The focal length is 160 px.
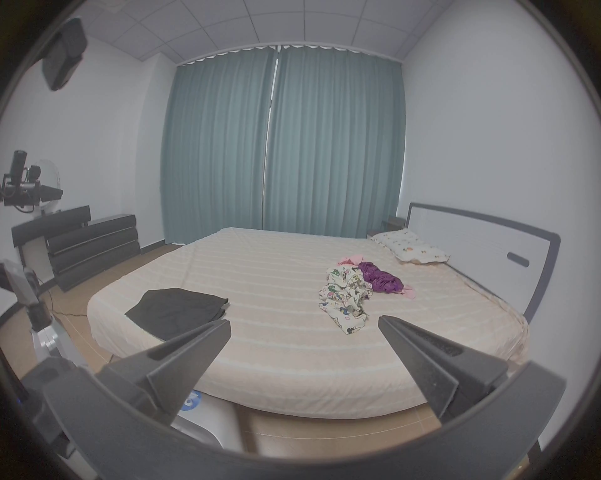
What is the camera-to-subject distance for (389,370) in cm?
32.1

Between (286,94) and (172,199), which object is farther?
(172,199)

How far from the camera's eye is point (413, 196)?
1.556 meters

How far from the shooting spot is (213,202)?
1960 mm

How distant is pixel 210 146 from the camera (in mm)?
1747

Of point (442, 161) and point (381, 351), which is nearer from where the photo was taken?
point (381, 351)

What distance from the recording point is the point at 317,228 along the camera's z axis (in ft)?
6.539

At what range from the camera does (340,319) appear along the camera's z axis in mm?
498

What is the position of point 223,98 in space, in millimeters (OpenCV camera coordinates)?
(-986, -1833, 1546)

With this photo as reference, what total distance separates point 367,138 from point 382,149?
219 mm

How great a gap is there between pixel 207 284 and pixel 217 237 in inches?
31.32

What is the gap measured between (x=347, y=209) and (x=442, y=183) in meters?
1.068

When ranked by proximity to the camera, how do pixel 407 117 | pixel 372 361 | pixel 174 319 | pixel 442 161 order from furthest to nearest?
pixel 407 117 > pixel 442 161 > pixel 174 319 > pixel 372 361

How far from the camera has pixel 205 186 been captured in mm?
1899

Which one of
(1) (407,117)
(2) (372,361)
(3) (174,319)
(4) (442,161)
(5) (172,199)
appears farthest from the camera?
(5) (172,199)

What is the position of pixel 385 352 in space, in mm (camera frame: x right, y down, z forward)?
(244, 320, 377)

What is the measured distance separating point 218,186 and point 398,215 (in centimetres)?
233.2

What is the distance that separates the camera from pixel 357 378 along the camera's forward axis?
31.1 centimetres

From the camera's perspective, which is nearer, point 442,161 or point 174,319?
point 174,319

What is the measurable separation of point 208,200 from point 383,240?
7.034 ft

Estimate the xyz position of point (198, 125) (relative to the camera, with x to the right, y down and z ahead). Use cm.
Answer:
(-135.9, -153.5, 165.8)

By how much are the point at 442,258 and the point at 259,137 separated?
86.54 inches

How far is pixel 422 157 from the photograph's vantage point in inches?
52.79
